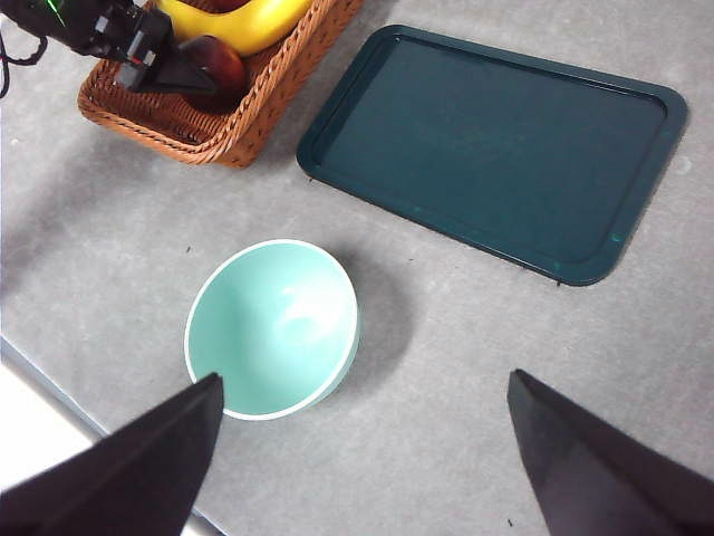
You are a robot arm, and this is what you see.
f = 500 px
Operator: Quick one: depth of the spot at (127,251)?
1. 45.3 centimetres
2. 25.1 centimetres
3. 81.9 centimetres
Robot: 1.
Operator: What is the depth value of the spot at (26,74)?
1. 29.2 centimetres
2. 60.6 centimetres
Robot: 2.
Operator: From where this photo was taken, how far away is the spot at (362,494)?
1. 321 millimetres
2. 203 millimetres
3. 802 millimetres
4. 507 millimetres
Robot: 1.
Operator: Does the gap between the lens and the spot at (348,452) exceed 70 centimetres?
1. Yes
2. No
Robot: 2.
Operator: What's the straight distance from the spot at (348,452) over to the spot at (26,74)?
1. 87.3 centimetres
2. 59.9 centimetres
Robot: 2.
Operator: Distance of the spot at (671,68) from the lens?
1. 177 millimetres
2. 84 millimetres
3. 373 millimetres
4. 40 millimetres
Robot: 3.
